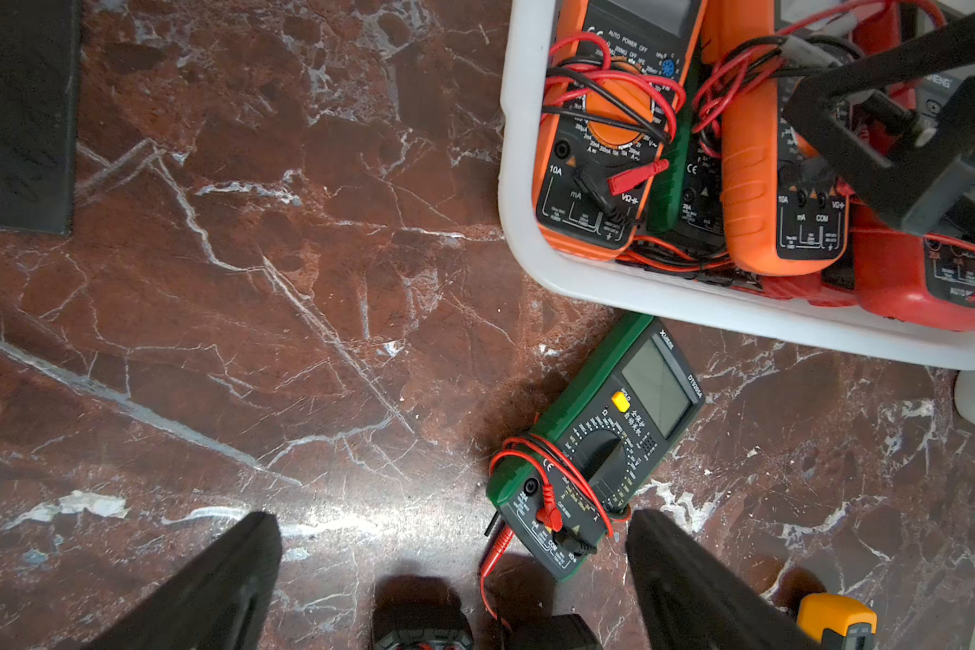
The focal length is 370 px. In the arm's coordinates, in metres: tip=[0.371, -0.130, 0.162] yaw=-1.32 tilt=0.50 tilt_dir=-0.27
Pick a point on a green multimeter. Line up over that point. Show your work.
Green multimeter: pixel (619, 418)
Going straight down, the gripper lands at: (393, 396)
Gap right in the image: about 0.148 m
Gap up in the image: about -0.016 m
Image right, in the arm's axes = (cos(yaw), sin(yaw)) = (cos(-1.32), sin(-1.32)) = (0.248, -0.969)
Image up, in the arm's axes = (-sin(yaw), cos(yaw)) = (0.969, 0.248)
Move = gap right * image right + gap up * image up = 0.148 * (0.248, -0.969) + (-0.016) * (0.969, 0.248) = (0.021, -0.147) m
Target = tip + move = (0.371, -0.130) + (0.021, -0.147) = (0.392, -0.277) m
Length of the move = sqrt(0.021^2 + (-0.147)^2) = 0.148 m
Lined up before moving (within 0.02 m)? 0.148 >= 0.02, so no
